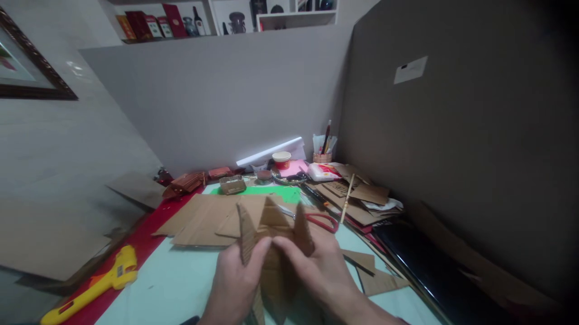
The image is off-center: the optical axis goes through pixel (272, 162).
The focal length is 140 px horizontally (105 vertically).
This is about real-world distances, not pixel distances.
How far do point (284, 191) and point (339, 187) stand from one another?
17.8cm

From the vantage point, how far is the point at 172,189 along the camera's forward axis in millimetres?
506

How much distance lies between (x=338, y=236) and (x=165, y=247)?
40.0 cm

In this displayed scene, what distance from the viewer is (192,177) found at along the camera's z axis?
21.26 inches

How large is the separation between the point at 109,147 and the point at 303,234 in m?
1.65

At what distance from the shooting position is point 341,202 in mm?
376

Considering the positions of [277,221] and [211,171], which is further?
[211,171]

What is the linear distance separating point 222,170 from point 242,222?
18.08 inches

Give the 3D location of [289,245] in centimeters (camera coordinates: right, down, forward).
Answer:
(2.2, 14.7, 18.7)

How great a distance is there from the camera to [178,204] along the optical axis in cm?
48.4

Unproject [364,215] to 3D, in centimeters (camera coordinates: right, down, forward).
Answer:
(21.6, 16.4, 32.8)

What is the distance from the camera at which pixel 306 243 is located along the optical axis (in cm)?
17.8

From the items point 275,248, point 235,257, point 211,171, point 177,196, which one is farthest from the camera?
point 211,171

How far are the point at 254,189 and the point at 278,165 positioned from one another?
15.9 centimetres

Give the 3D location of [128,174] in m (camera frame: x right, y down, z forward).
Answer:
(-1.279, 0.134, 1.249)

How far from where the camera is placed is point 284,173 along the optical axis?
0.57 meters

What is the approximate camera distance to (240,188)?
515 millimetres

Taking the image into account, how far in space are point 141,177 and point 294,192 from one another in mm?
1568

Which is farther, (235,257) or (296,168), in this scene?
(296,168)

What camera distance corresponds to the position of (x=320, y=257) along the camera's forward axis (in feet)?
0.54

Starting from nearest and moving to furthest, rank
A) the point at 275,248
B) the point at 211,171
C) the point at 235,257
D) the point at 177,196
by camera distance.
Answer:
the point at 235,257
the point at 275,248
the point at 177,196
the point at 211,171

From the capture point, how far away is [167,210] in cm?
46.1

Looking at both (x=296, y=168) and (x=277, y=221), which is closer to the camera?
(x=277, y=221)
